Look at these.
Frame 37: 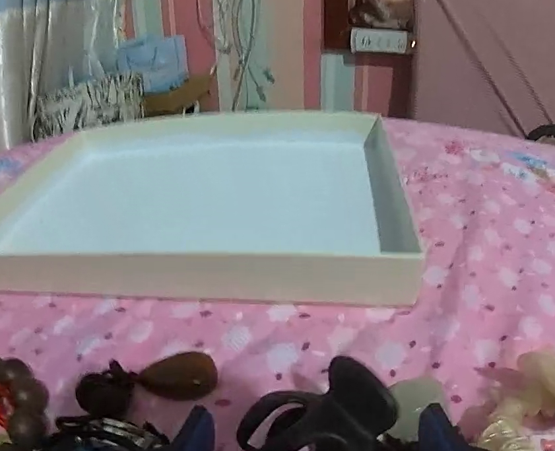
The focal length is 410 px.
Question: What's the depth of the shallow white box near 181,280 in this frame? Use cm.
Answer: 20.8 centimetres

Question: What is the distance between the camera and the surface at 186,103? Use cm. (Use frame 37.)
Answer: 99.3 centimetres

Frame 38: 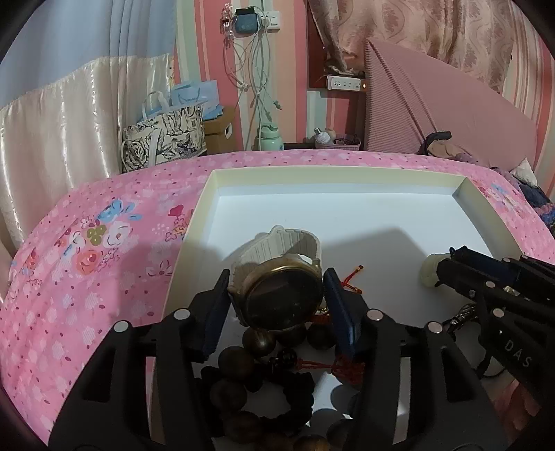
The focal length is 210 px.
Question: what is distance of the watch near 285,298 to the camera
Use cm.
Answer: 9.7 centimetres

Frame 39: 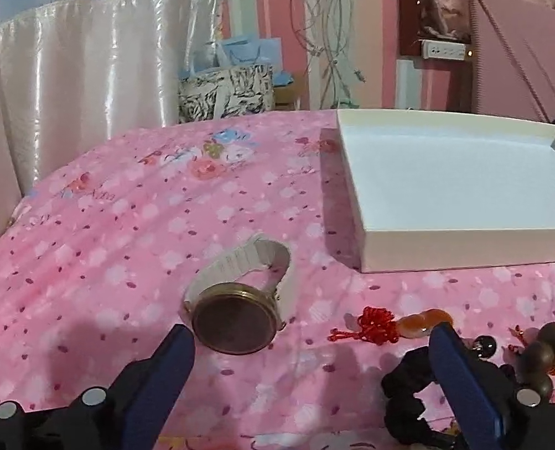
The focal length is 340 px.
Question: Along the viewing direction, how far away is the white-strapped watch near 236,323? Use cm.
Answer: 16.5 centimetres

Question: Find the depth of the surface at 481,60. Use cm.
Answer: 81.9 centimetres

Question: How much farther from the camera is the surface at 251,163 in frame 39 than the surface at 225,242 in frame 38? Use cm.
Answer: 16.7 centimetres

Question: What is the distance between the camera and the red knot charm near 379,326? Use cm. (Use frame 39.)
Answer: 16.3 centimetres

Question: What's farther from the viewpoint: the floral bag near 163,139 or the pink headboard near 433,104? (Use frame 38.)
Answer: the pink headboard

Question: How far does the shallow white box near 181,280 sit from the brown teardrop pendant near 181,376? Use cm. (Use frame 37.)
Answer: 5.6 centimetres

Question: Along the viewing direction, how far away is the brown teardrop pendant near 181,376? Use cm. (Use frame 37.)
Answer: 16.8 centimetres

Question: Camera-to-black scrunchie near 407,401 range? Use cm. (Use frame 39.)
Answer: 12.3 centimetres

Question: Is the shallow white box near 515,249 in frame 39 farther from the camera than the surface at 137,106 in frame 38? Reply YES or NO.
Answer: NO

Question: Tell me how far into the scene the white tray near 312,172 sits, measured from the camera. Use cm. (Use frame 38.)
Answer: 21.4 centimetres

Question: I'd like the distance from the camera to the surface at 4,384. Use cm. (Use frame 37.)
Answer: 15.5 centimetres

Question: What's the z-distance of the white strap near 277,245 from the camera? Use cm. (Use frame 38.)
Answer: 15.0 centimetres

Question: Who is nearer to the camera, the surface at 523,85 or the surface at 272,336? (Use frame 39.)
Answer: the surface at 272,336

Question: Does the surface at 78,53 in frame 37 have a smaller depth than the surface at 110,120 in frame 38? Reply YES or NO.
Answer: NO

